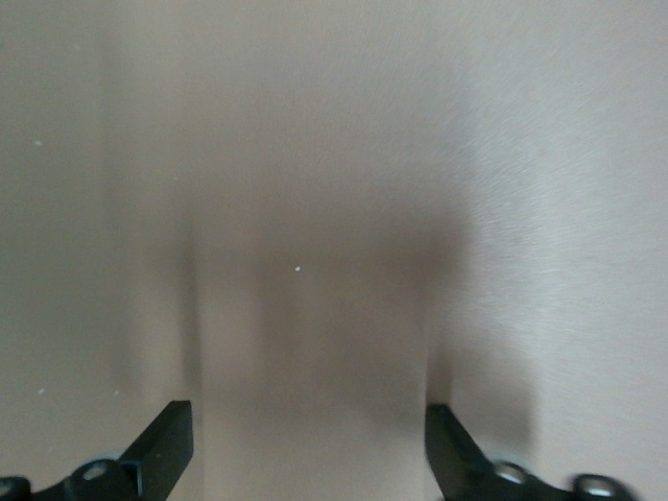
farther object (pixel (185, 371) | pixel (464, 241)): Pixel (185, 371)
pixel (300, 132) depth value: 138 mm
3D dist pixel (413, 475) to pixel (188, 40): 174 mm
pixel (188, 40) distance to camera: 142 mm
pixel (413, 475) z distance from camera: 143 mm
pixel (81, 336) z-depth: 163 mm
